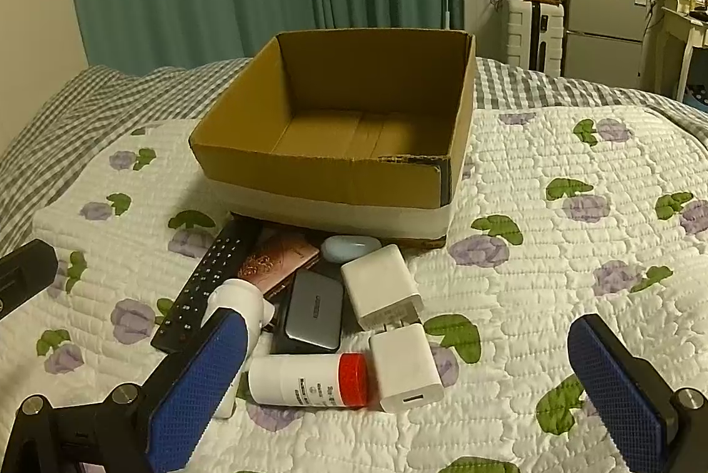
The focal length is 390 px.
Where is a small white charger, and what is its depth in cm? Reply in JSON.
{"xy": [408, 366], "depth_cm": 23.0}
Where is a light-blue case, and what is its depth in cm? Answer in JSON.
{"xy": [351, 247], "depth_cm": 30.5}
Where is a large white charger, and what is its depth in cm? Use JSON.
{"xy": [379, 285], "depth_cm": 28.1}
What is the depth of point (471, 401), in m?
0.222
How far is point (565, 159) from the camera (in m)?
0.389
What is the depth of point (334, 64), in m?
0.410
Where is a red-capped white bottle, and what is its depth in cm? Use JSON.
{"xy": [310, 380], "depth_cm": 22.1}
